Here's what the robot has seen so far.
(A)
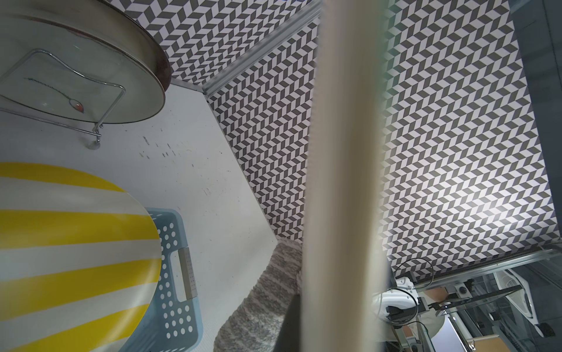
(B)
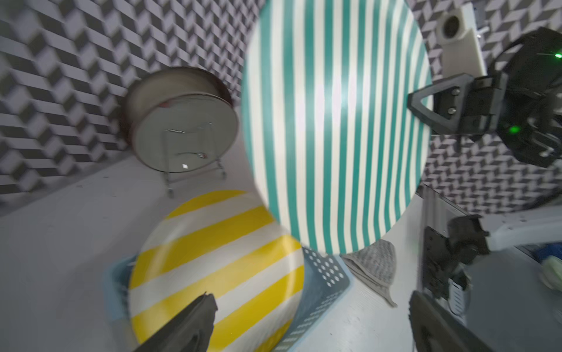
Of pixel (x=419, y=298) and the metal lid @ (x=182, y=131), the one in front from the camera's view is pixel (x=419, y=298).
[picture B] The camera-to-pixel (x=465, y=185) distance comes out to 649mm.
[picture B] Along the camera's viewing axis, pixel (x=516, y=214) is 393mm out.
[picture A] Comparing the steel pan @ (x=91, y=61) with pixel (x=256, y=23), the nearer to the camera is the steel pan @ (x=91, y=61).
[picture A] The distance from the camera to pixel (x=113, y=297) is 286mm.
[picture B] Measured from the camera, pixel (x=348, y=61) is 187mm away.
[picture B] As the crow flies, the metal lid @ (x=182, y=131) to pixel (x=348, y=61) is 317mm.
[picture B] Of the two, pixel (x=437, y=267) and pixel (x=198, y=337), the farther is pixel (x=437, y=267).
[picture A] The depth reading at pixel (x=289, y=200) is 794mm.
